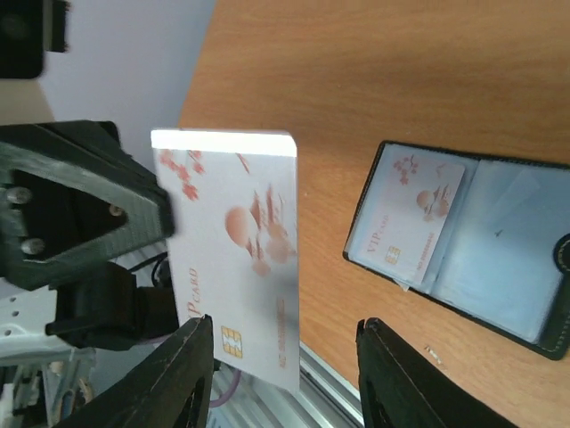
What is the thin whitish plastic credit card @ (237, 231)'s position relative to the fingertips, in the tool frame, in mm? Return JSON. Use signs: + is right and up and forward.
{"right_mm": -15, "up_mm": 18, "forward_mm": 26}

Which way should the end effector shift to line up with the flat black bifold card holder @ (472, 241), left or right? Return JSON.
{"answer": "right"}

